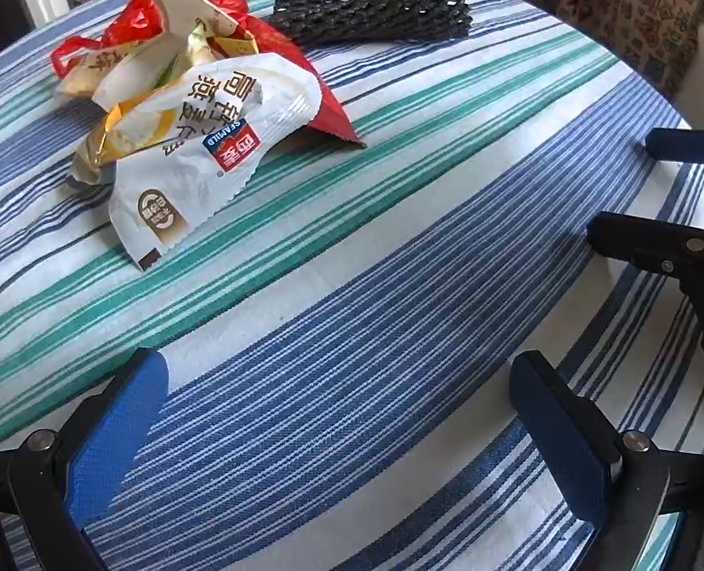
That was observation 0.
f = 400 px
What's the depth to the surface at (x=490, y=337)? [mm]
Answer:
124 millimetres.
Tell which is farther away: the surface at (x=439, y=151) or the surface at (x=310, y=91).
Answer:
The surface at (x=439, y=151).
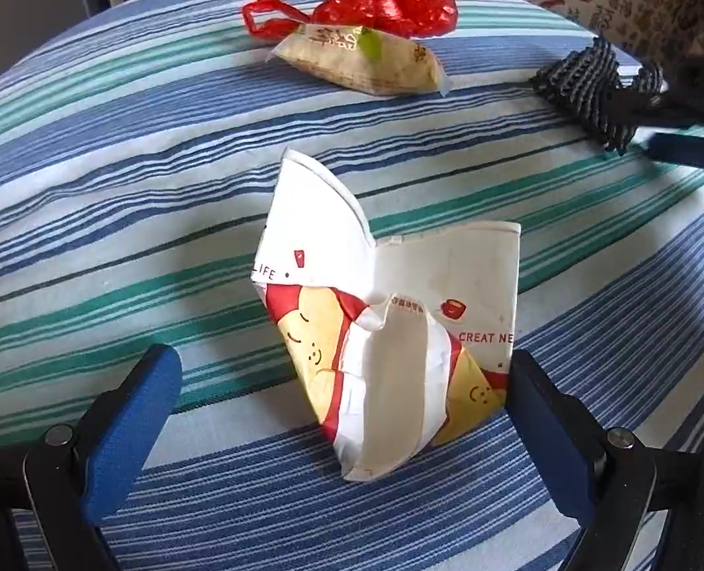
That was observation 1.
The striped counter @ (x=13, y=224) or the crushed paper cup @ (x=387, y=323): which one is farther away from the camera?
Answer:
The striped counter.
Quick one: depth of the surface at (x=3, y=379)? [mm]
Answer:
103 millimetres.
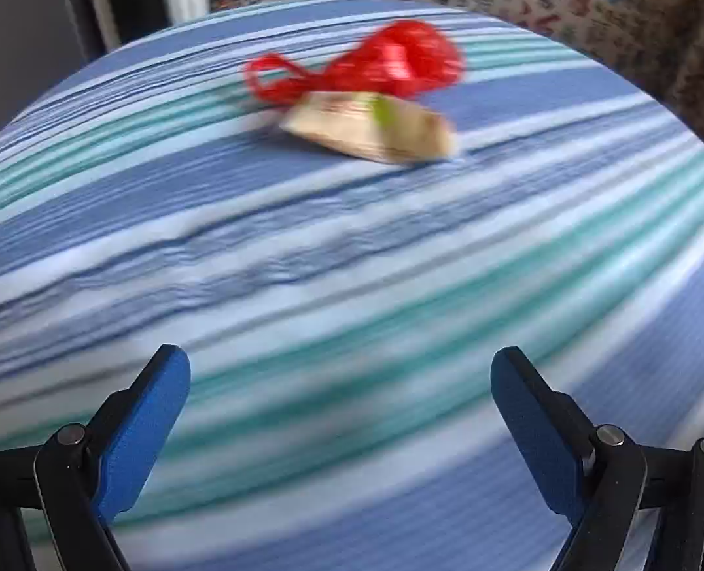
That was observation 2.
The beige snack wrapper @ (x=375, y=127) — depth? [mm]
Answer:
195 millimetres.
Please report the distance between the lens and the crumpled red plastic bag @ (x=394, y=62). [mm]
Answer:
195 millimetres.
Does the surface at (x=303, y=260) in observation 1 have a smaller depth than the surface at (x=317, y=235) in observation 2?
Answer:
Yes.
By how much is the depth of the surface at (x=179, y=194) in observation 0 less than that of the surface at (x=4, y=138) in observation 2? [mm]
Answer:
93 millimetres.
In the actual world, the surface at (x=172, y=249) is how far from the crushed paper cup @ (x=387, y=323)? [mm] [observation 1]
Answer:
83 millimetres.
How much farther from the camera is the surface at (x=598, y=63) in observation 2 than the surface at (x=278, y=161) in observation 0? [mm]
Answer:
156 millimetres.
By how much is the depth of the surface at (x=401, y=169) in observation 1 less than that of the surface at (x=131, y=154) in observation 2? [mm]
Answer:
38 millimetres.
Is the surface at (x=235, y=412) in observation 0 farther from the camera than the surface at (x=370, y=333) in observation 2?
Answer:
No.
